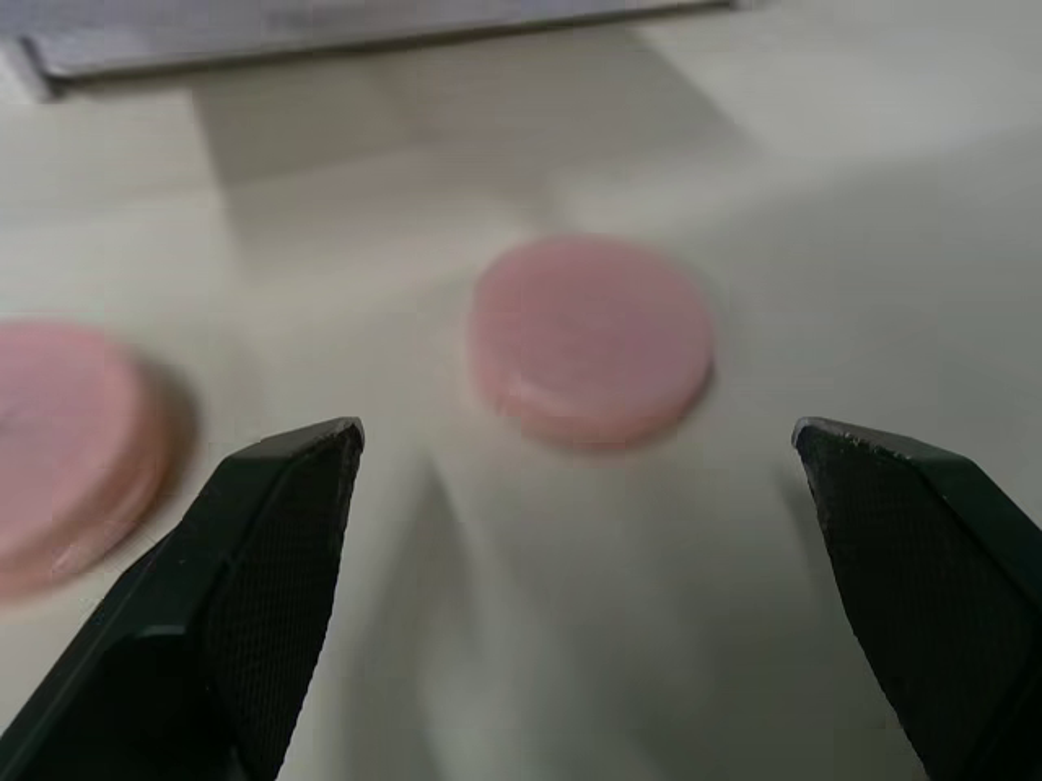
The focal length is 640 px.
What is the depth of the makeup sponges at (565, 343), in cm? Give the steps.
Actual size ≈ 5.3 cm
Endpoints: (468, 343), (713, 343)
Apparent size = 713 - 468 = 245 px
Depth = focal length * actual size / apparent size = 640 * 5.3 / 245 = 13.8 cm
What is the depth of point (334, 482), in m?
0.088
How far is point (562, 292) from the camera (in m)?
0.143
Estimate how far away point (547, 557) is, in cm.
11.7
